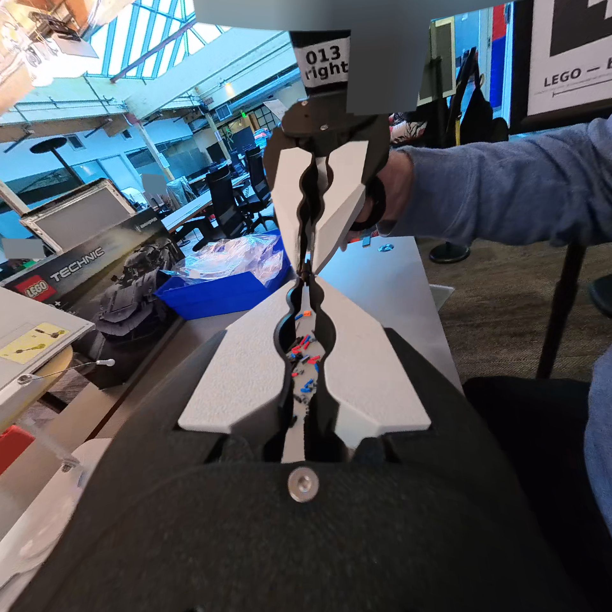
Find the real distance, not the image one, between the surface at (128, 475) and the surface at (126, 58). In centimeters, please.
765.2 cm
What's the range from the camera to the surface at (308, 114) (centimeters)?
19.4 cm
how far away is the surface at (77, 5) from the camera in this shot
In centimeters, please.
313.4 cm
